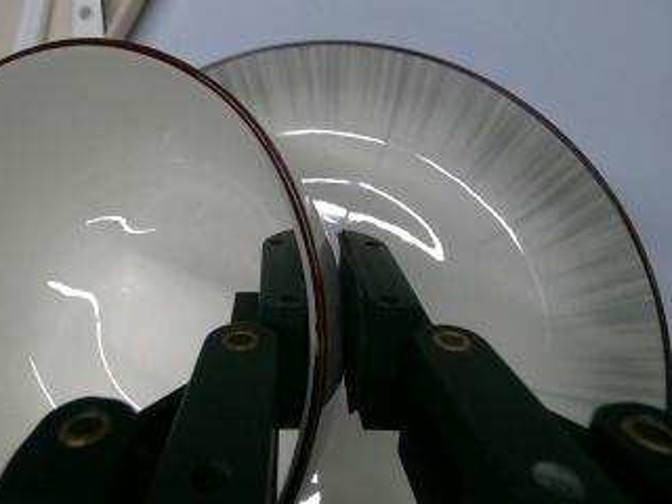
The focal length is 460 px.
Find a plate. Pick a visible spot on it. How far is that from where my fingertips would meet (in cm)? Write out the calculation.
Where the fingertips would meet: pixel (316, 287), depth ≈ 11.2 cm
Plate: pixel (433, 164), depth ≈ 15.0 cm
Ahead = object depth - fingertip depth = 15.0 - 11.2 = 3.8 cm
Right of the fingertips ≈ 4.2 cm
Down from the fingertips ≈ -3.8 cm
Straight-line distance = √(ahead² + right² + down²) = √(3.8² + 4.2² + (-3.8)²) = 6.8 cm
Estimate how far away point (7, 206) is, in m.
0.150
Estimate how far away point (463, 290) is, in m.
0.145
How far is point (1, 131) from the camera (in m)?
0.129
